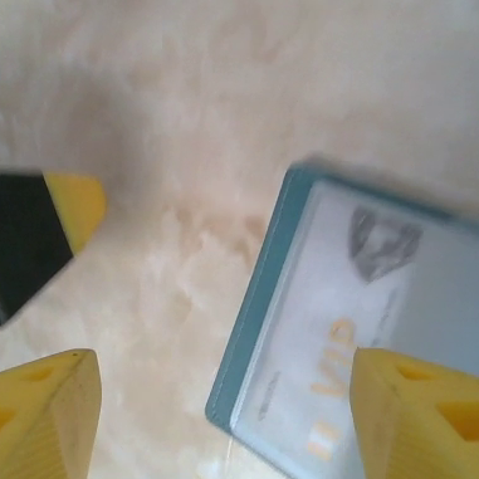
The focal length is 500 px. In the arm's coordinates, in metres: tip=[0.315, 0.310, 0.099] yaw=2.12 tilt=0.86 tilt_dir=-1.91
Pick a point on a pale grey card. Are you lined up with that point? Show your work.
Pale grey card: at (348, 318)
Spot straight below the gripper: (376, 332)
Gap right in the image ≈ -0.008 m
Gap up in the image ≈ 0.004 m
Image right, in the arm's axes = (cos(yaw), sin(yaw)) = (cos(2.12), sin(2.12)) = (-0.522, 0.853)
Image up, in the arm's axes = (-sin(yaw), cos(yaw)) = (-0.853, -0.522)
Move = gap right · image right + gap up · image up = -0.008 · (-0.522, 0.853) + 0.004 · (-0.853, -0.522) = (0.001, -0.009) m
Target = tip + move = (0.315, 0.310) + (0.001, -0.009) = (0.316, 0.301) m
Length of the move = √(0.001² + (-0.009)²) = 0.009 m
Lined up (within 0.02 m)? 0.009 < 0.02, so yes
